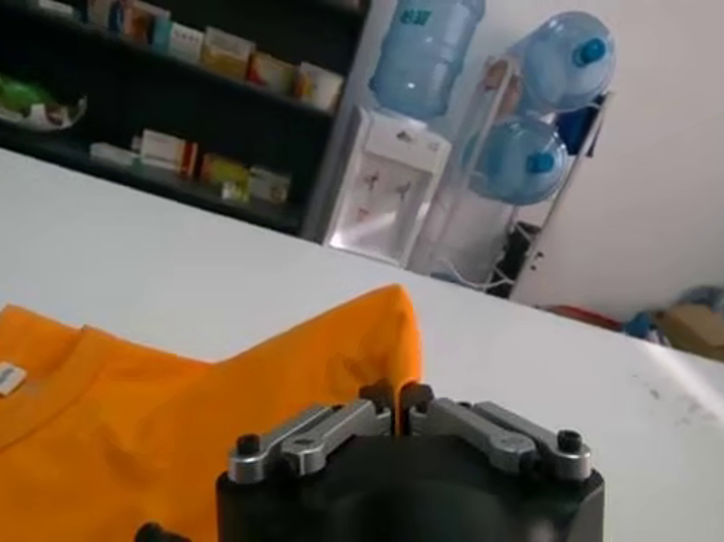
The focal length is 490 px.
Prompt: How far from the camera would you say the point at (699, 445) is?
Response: I'd estimate 48.0 cm.

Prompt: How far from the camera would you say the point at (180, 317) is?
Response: I'd estimate 38.5 cm.

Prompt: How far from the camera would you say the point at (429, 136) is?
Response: I'd estimate 150.0 cm.

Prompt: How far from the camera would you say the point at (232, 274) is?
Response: I'd estimate 47.4 cm.

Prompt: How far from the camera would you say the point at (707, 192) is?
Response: I'd estimate 200.2 cm.

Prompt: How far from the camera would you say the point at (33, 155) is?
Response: I'd estimate 149.0 cm.

